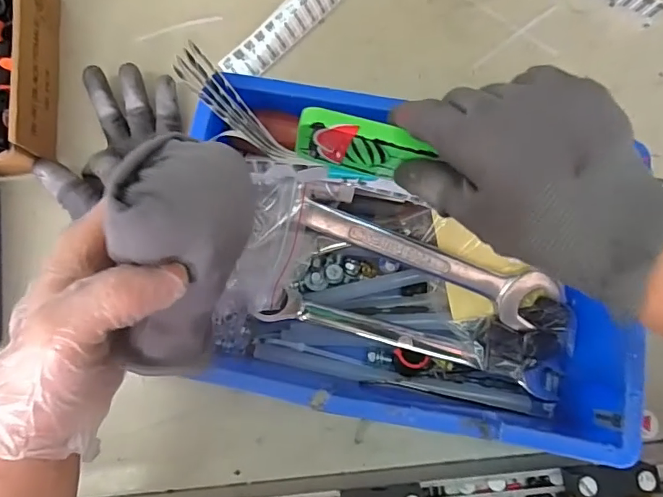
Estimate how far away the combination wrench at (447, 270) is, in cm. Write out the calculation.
Edge pixels: (299, 213), (558, 299)
Physical span across the view: about 19.5 cm
Span in pixels = sqrt((558 - 299)^2 + (299 - 213)^2) = 273 px
Focal length: about 490 px
Depth = focal length * physical span / span in pixels = 490 * 19.5 / 273 = 35.0 cm
